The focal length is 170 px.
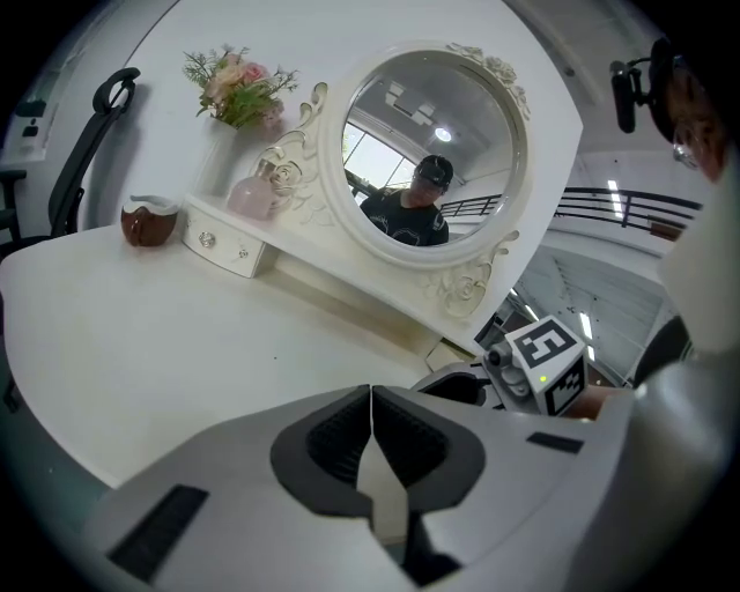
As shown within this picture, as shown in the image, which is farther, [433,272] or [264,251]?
[433,272]

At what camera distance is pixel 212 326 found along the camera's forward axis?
0.508 feet

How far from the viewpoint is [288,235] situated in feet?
1.07

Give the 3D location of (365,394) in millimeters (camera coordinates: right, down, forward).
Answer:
(-2, 59, 98)

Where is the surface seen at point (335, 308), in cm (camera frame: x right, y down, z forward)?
(-7.1, 2.2, 37.0)

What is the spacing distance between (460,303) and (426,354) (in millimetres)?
179

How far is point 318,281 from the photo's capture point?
0.40m

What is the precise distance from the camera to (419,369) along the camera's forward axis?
334 mm

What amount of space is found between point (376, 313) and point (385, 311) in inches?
0.96

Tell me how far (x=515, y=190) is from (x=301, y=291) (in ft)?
2.00

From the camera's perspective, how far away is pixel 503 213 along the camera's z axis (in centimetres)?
36.9

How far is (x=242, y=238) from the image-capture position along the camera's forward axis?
0.24m

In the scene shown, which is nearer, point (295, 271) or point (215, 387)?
point (215, 387)

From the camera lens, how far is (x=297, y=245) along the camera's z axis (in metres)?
0.30

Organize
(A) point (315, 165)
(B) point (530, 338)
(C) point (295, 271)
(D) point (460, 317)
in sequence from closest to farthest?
(B) point (530, 338) → (A) point (315, 165) → (C) point (295, 271) → (D) point (460, 317)

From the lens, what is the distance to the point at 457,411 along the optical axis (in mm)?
65

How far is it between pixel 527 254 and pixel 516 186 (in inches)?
9.40
